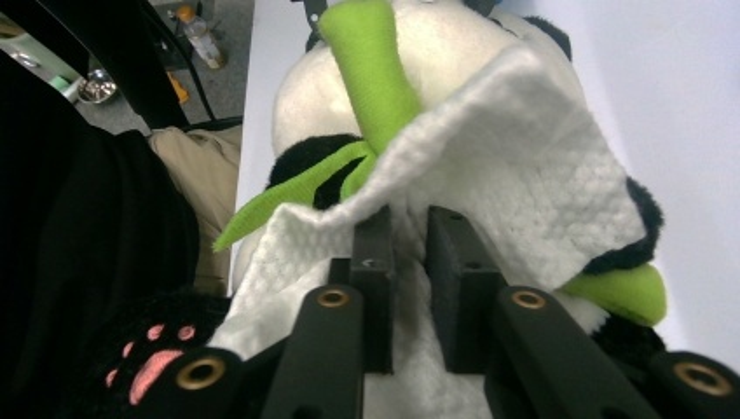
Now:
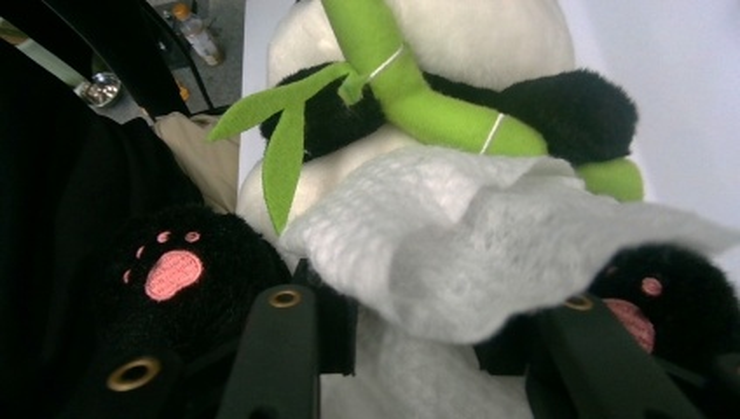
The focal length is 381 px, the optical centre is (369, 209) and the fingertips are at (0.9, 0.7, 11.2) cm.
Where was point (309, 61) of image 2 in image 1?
[320, 123]
